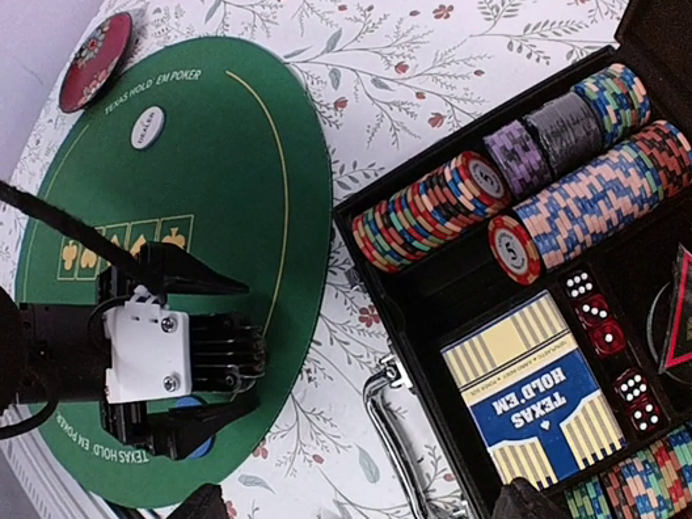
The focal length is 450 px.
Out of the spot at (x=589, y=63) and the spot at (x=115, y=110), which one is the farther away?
the spot at (x=115, y=110)
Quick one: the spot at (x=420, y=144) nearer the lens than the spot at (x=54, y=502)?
yes
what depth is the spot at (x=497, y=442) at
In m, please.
about 0.203 m
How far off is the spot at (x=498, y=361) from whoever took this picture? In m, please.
about 0.214 m
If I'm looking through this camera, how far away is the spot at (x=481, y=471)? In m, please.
about 0.203 m
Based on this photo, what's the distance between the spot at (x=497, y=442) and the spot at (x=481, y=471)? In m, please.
about 0.018 m
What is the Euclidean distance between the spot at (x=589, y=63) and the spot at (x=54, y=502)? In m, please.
about 0.637 m
